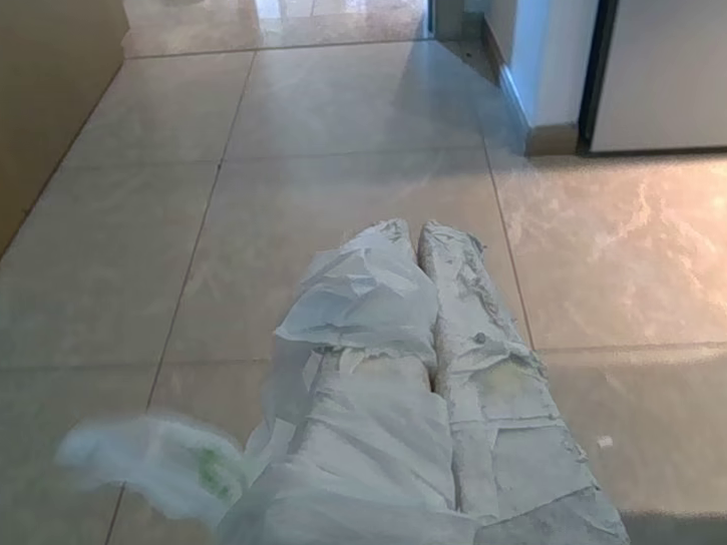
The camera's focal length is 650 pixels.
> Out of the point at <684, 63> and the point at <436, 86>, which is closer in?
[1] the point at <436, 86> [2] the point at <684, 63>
[2]
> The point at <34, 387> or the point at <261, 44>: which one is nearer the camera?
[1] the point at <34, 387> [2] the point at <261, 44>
[1]
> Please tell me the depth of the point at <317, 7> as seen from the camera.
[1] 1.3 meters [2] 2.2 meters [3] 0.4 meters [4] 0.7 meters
[2]
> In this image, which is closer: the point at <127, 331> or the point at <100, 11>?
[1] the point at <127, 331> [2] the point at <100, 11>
[1]
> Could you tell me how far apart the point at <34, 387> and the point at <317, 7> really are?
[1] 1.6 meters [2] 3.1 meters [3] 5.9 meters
[1]
